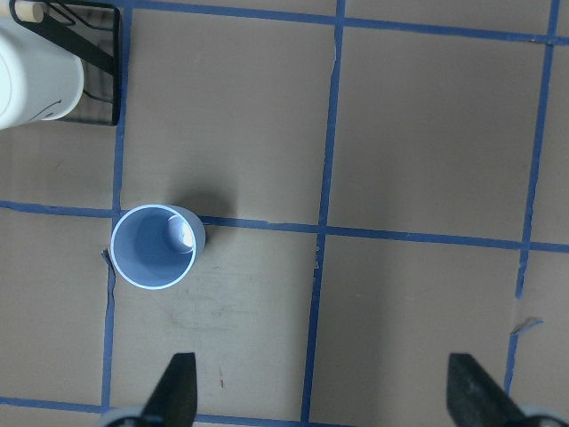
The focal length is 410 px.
Prompt: how far ahead along the gripper direction is the cup at pixel column 156, row 247
Measure in centimeters. Leave out the unit.
Response: 30.7

